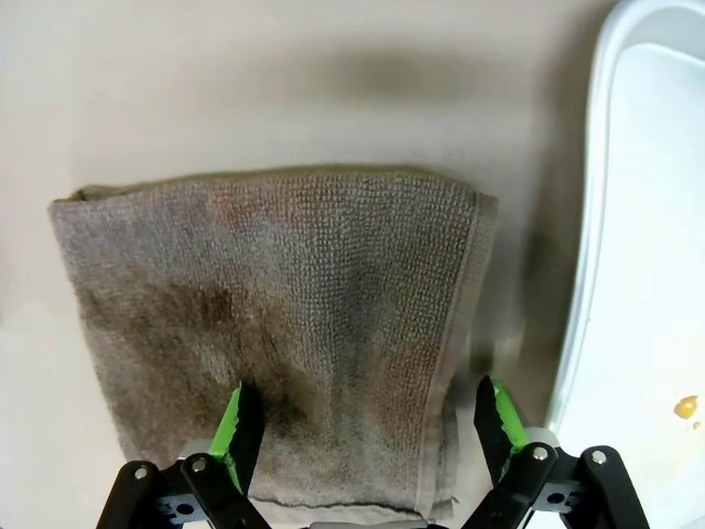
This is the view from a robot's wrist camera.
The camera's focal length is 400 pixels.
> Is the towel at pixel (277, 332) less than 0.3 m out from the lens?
Yes.
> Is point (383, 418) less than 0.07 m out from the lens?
No.
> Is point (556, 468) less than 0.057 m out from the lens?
No.
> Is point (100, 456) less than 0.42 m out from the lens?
Yes.
